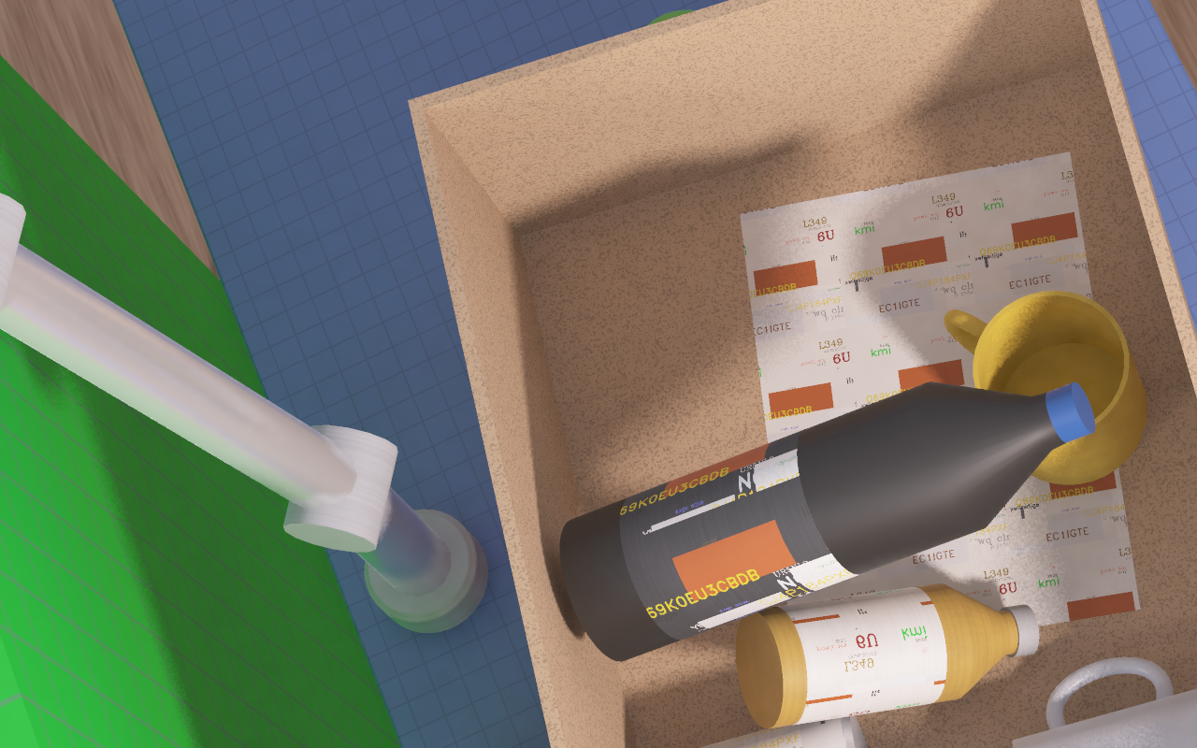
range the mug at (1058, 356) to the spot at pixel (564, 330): 1.0 ft
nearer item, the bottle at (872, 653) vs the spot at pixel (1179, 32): the bottle at (872, 653)
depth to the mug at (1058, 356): 8.0 ft
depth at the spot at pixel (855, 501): 7.3 ft
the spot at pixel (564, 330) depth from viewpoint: 8.3 ft
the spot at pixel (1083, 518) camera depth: 7.9 ft
